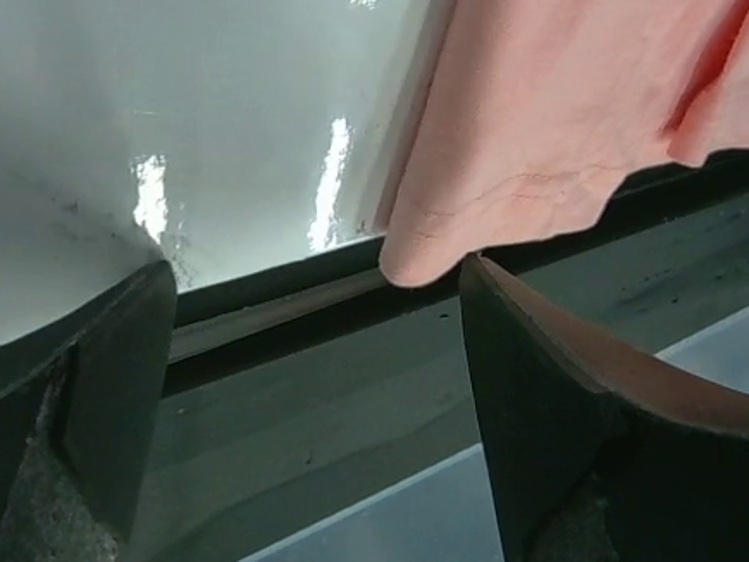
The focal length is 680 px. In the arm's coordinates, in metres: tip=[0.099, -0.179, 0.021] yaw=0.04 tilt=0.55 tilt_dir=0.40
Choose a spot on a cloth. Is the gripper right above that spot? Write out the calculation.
Cloth: pixel (660, 4)
Going straight down, the gripper lands at: (277, 230)
Error right in the image ≈ 0.108 m
Error up in the image ≈ 0.036 m
Image right, in the arm's axes = (cos(yaw), sin(yaw)) = (cos(0.04), sin(0.04)) = (0.999, 0.040)
Image up, in the arm's axes = (-sin(yaw), cos(yaw)) = (-0.040, 0.999)
Move = error right · image right + error up · image up = 0.108 · (0.999, 0.040) + 0.036 · (-0.040, 0.999) = (0.106, 0.040) m
Target = tip + move = (0.099, -0.179) + (0.106, 0.040) = (0.205, -0.139) m
Distance to move = √(0.106² + 0.040²) = 0.113 m
Lined up (within 0.02 m)? 0.113 ≥ 0.02, so no
